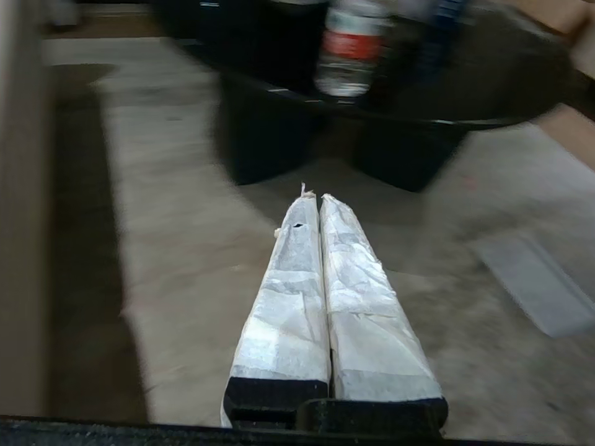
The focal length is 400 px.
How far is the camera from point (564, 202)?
4.118 feet

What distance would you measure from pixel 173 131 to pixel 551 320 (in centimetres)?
109.8

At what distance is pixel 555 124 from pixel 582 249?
0.698 meters

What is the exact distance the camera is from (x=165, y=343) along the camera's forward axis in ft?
2.446

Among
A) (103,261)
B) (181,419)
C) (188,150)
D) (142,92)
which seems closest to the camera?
(181,419)

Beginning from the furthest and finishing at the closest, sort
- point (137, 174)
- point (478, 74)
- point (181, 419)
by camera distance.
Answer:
point (137, 174), point (478, 74), point (181, 419)

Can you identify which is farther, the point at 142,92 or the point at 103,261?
the point at 142,92

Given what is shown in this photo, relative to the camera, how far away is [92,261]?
2.742 ft

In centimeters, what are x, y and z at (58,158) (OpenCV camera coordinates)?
(-63.0, -16.8, 102.2)

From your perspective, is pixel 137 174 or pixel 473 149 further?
pixel 473 149

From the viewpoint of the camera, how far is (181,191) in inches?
40.15

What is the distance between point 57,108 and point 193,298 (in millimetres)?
776

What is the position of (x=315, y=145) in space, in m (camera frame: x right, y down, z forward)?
(0.053, -0.237, 1.237)

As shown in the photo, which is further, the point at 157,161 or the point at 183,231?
the point at 157,161

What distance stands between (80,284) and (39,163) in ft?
0.824

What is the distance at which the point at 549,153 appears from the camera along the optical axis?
1.443m

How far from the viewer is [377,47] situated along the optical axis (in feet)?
1.842

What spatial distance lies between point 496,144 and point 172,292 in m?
1.201

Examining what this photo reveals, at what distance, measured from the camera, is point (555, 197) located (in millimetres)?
1267

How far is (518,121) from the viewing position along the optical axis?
64.6 centimetres

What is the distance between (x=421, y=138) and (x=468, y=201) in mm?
279

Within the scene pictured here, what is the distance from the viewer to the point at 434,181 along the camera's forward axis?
1.133 m

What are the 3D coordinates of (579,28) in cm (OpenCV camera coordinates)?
(120.0, -83.0, 177.2)
